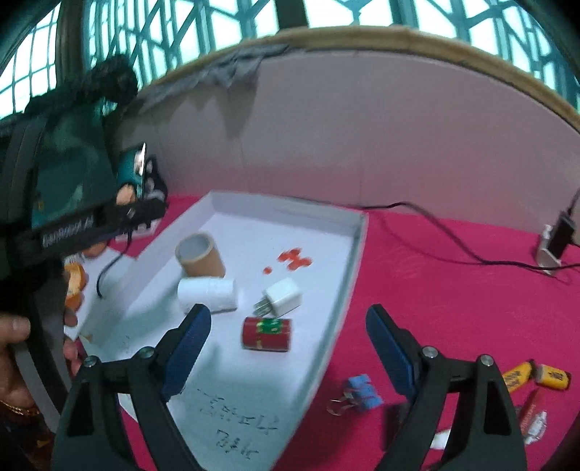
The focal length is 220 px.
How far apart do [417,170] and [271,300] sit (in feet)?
0.903

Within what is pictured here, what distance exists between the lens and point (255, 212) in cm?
33.8

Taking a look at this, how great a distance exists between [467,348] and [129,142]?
2.302 feet

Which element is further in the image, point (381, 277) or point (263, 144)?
point (263, 144)

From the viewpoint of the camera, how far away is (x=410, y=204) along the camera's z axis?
307 mm

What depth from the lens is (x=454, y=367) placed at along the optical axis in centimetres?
5.7

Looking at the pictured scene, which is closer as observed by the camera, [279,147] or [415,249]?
[415,249]

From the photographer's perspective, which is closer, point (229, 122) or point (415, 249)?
point (415, 249)

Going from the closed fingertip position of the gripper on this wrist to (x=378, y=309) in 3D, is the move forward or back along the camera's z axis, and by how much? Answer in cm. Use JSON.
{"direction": "back", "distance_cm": 2.7}

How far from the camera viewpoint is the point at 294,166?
343mm

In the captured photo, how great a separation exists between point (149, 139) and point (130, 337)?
0.401 meters

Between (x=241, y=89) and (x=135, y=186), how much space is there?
26.2cm

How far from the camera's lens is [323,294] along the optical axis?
0.230 m

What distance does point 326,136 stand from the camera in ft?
0.970

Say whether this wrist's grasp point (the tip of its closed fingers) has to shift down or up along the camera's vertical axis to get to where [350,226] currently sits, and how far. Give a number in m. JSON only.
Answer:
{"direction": "up", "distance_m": 0.060}

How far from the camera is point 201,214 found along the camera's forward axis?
341 millimetres

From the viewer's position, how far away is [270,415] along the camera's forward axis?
14.1 cm

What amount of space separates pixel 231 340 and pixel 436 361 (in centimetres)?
18.3

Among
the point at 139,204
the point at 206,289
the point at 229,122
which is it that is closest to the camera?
the point at 139,204

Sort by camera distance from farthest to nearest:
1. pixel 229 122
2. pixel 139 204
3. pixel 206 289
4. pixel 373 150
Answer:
pixel 229 122
pixel 373 150
pixel 206 289
pixel 139 204

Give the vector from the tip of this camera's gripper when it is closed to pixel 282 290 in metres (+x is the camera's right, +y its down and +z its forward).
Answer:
(-0.006, 0.006, 0.078)

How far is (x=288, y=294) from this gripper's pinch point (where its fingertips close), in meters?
0.075

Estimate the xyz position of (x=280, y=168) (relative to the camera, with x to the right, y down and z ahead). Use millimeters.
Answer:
(-13, -125, 352)

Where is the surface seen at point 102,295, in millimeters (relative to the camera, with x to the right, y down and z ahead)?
(-288, 78, 251)

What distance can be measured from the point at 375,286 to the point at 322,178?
192mm

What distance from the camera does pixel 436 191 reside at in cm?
28.6

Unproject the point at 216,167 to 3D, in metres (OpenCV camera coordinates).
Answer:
(-0.134, -0.145, 0.385)
